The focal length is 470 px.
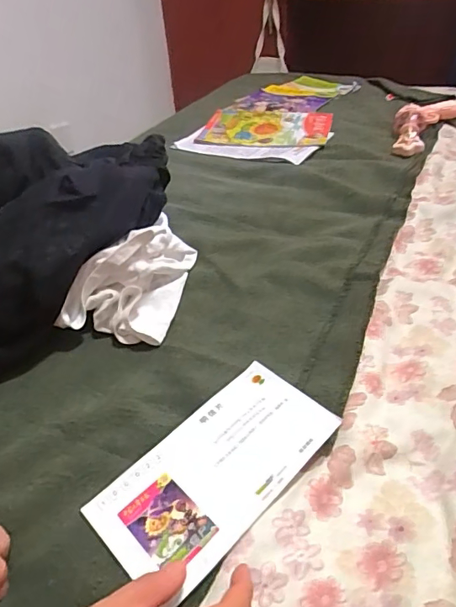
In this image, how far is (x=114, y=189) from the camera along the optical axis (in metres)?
0.540

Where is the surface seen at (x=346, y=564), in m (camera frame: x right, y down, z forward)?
(0.085, 0.187, 0.348)

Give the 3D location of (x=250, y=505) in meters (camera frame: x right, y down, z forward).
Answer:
(0.018, 0.158, 0.378)

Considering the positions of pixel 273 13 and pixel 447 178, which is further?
pixel 273 13

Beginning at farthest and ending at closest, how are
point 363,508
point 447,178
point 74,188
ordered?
point 447,178
point 74,188
point 363,508

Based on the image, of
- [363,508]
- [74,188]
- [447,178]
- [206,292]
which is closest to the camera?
[363,508]

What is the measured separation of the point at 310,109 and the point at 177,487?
1.001 meters

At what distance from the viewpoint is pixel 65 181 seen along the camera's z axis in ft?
1.731

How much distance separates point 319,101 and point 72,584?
3.784 feet

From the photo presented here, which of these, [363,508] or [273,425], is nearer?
[363,508]

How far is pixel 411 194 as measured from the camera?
2.493ft

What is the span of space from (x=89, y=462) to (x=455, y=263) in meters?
0.513

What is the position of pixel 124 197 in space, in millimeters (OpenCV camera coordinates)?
(-118, -121, 540)

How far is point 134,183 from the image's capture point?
0.551 m

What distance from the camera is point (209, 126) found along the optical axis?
42.07 inches

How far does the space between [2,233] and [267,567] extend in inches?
15.64

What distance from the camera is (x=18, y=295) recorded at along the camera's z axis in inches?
18.78

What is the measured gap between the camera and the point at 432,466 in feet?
1.360

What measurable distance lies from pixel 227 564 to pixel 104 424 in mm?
169

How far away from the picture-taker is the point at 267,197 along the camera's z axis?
78.7 centimetres

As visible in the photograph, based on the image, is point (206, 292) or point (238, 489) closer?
point (238, 489)

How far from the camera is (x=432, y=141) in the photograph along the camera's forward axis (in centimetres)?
93.9

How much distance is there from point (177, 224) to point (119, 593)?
0.524 meters
